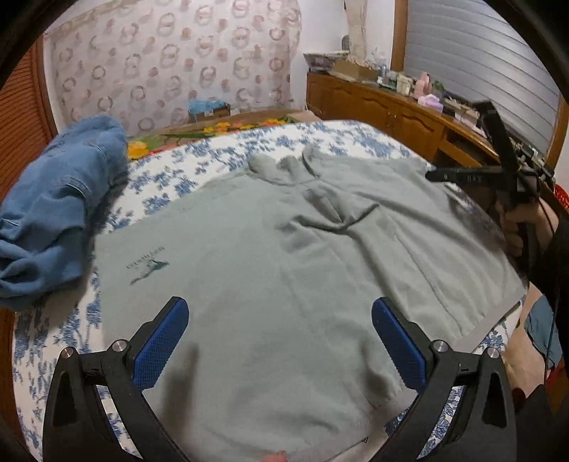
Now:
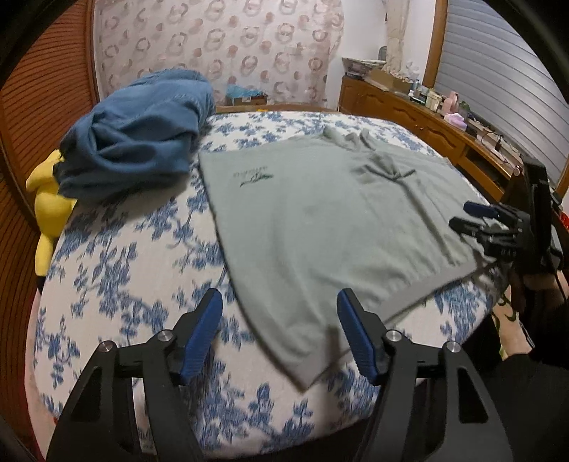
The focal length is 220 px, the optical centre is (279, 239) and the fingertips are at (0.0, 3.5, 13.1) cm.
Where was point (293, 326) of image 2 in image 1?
out of view
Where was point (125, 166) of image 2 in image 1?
[23, 286]
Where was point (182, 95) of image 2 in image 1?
[59, 179]
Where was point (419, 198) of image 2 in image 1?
[379, 259]
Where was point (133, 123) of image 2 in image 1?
[21, 231]
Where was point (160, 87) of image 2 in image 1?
[49, 167]
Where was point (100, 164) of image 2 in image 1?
[5, 286]
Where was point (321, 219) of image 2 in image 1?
[225, 327]
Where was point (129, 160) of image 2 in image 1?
[24, 278]
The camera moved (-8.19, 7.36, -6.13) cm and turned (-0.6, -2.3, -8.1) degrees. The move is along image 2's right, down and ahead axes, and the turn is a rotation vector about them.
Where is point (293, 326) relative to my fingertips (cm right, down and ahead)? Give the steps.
In image 1: out of view, so can't triangulate
Depth ~ 12.5 cm
Right of the camera ~ 0.9 cm
Down from the camera ~ 5.3 cm
From the fingertips = (right, down, depth) - fingertips = (0.9, 5.3, 12.5) - (0.0, 3.5, 13.1) = (0.9, 1.8, -0.6) cm
Between the fingers? maybe
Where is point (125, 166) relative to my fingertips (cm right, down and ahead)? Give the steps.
In image 1: (23, 286)
Lens distortion: too large to triangulate
Depth ~ 15.5 cm
Right of the camera ~ -13.9 cm
Down from the camera ~ -6.5 cm
From the fingertips = (right, down, depth) - fingertips = (-13.9, -6.5, 15.5) - (0.0, 3.5, 13.1) = (-13.9, -10.0, 2.4) cm
Between the fingers? no
